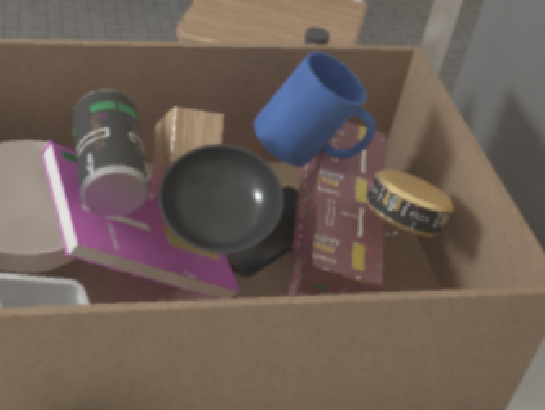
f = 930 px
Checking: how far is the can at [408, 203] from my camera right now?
926 mm
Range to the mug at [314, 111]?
949 mm
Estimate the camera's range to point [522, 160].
1168 mm
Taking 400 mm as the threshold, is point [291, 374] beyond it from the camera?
yep
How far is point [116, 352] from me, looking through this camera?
756 mm
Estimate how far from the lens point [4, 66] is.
1003 mm
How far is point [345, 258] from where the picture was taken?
938 mm
